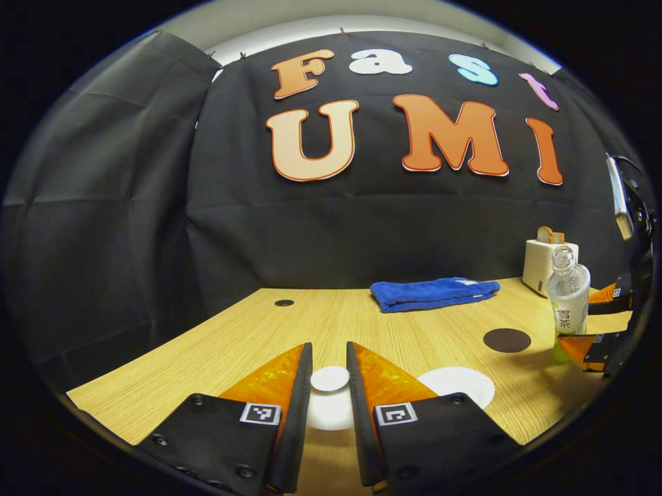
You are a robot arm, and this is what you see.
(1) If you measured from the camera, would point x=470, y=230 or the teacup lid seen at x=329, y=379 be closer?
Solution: The teacup lid seen at x=329, y=379.
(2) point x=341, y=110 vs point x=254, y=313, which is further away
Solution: Point x=341, y=110.
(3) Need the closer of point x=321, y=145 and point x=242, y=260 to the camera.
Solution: Point x=321, y=145.
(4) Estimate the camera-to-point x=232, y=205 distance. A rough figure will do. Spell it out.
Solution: Seventy-one centimetres.
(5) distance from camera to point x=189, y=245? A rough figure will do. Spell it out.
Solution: Sixty-eight centimetres.
